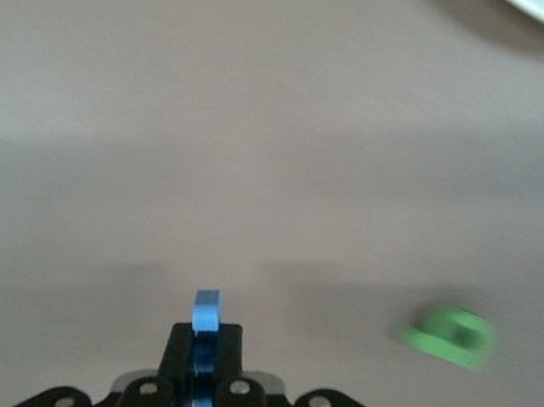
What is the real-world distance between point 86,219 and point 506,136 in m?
0.193

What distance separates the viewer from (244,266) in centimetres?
22.3

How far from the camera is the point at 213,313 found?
0.500 ft

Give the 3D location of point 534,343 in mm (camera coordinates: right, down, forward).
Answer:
(121, 64, 232)

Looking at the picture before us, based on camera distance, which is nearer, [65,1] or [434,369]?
[65,1]

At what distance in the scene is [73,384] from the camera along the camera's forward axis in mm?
229

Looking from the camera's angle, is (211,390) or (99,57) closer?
(211,390)

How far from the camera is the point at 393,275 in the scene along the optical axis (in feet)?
0.739

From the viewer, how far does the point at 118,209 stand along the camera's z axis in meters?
0.218

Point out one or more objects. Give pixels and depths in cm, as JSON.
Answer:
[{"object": "small blue letter", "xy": [203, 317], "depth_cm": 15.2}]

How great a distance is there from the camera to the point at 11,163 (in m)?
0.213

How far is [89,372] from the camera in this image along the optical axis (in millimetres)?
228

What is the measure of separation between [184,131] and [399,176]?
9.9cm

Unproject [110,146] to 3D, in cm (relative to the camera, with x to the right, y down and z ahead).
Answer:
(-7.4, -2.6, 21.4)

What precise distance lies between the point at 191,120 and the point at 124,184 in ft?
0.140

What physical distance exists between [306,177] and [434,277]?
0.245 ft

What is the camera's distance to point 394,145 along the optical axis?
217 millimetres

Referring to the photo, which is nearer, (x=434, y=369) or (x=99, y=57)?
(x=99, y=57)
